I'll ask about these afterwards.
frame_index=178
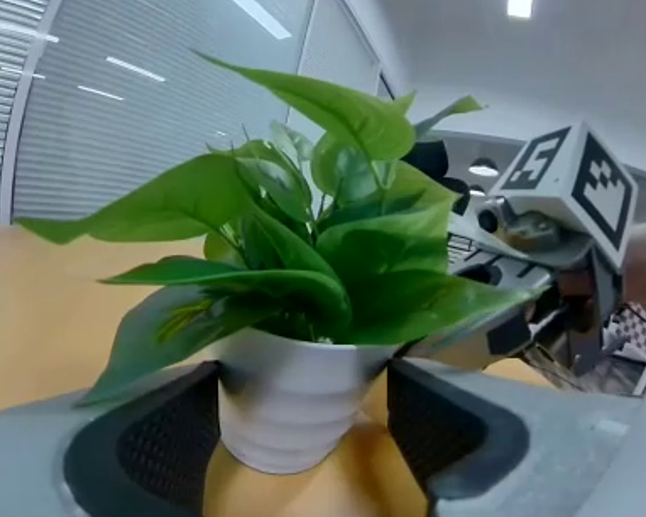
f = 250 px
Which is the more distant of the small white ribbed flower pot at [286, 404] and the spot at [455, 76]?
the spot at [455, 76]
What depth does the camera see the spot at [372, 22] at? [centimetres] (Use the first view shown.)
approximately 164.1 cm
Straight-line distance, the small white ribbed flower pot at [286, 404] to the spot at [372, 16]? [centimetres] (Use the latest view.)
approximately 264.7 cm
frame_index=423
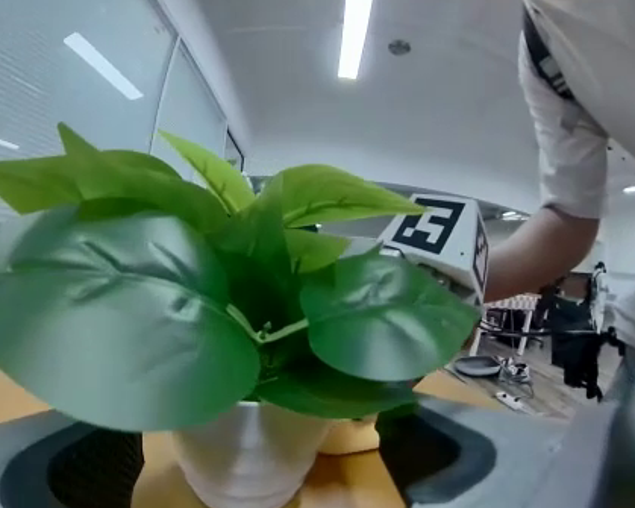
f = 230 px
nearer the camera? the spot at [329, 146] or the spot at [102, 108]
the spot at [102, 108]
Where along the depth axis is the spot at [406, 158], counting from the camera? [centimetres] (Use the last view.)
approximately 319.6 cm
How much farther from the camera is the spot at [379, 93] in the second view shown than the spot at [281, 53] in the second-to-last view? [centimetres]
189.4 cm
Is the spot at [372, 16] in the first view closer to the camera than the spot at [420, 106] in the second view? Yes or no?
yes
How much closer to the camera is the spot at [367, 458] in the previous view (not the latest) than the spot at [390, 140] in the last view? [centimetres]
305.7 cm
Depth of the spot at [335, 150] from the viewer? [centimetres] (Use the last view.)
approximately 319.0 cm
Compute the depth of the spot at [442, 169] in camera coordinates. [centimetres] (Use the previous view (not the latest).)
approximately 82.7 cm
